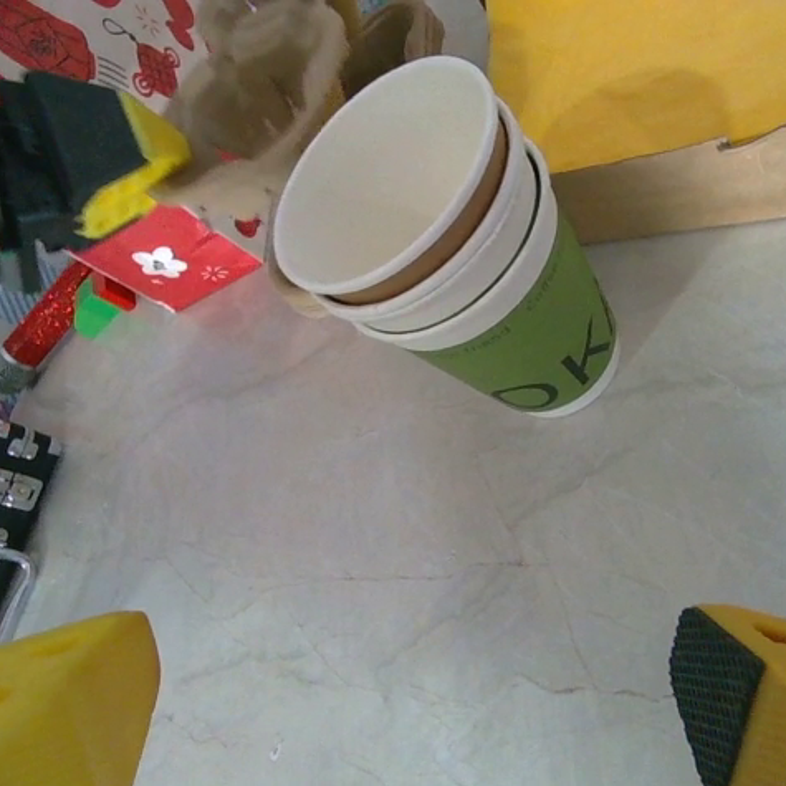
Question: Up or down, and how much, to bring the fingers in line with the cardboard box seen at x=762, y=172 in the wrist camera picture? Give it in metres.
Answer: up: 0.041

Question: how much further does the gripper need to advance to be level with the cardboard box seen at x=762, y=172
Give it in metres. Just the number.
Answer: 0.192

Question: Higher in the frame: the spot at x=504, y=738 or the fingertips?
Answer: the fingertips

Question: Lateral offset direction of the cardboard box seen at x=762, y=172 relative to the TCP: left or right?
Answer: right

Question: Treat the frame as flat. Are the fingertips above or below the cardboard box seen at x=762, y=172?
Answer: below

